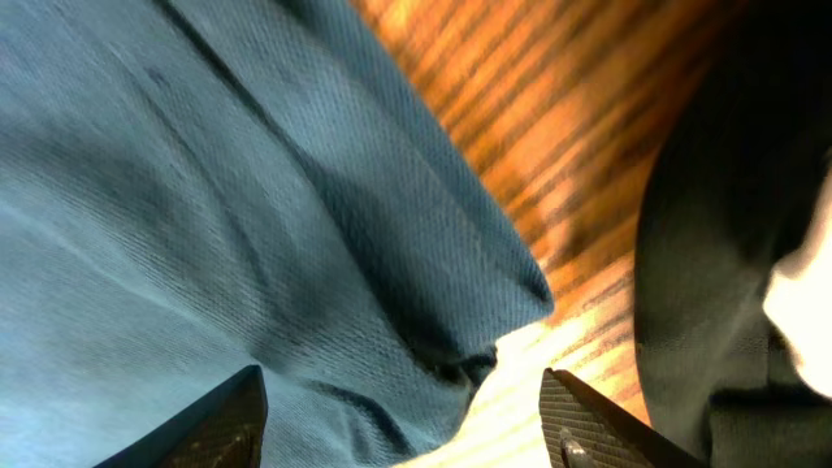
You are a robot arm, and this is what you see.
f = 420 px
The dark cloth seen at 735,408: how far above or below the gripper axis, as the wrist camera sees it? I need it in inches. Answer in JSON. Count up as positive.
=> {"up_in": -0.3}
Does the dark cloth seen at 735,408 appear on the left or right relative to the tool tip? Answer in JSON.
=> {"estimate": "right"}
